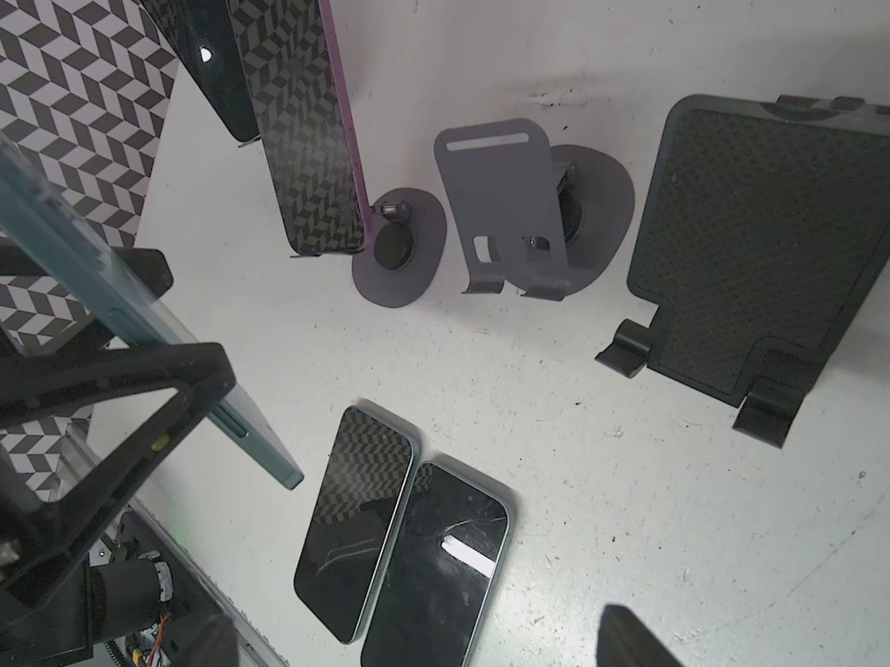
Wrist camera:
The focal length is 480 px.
the grey stand at column 528, row 191 measured width - 100 mm
depth to the phone at column 455, row 525 - 294 mm
Distance (the grey stand at column 528, row 191, the phone at column 455, row 525) - 181 mm
